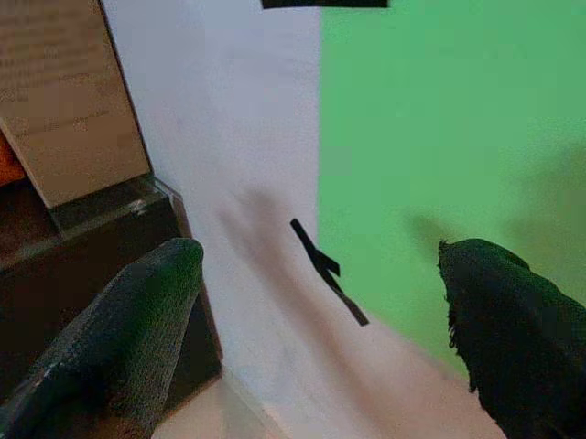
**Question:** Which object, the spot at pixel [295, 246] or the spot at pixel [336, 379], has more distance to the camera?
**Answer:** the spot at pixel [336, 379]

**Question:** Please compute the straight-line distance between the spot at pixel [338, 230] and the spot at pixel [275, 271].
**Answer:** around 16 cm

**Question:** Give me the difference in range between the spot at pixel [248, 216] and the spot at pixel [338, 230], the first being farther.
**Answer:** around 12 cm

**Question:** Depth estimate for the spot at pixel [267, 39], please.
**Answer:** around 29 cm

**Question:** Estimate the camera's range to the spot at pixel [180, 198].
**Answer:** around 59 cm

